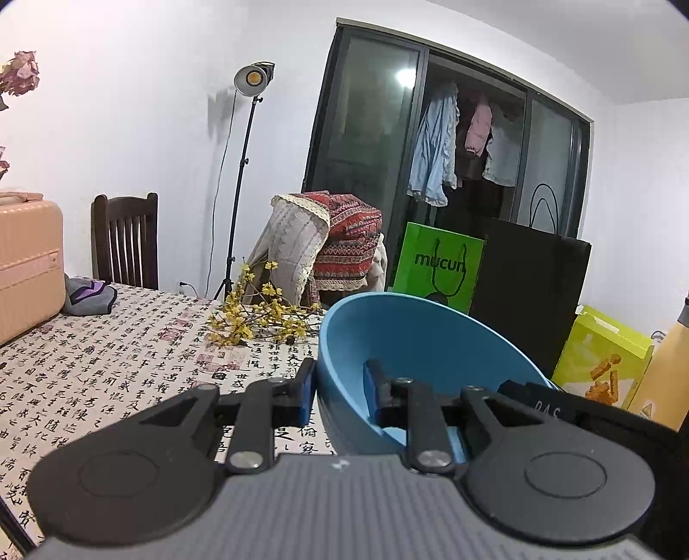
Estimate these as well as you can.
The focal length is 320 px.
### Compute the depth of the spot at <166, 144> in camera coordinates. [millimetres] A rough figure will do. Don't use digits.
One thousand one hundred ninety-four millimetres

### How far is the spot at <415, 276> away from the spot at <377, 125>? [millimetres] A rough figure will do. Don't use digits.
One thousand seven hundred sixty millimetres

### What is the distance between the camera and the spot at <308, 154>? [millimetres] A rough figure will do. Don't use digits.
One thousand nine hundred seventy-eight millimetres

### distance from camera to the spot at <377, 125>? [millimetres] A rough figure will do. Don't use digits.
Two thousand sixty-nine millimetres

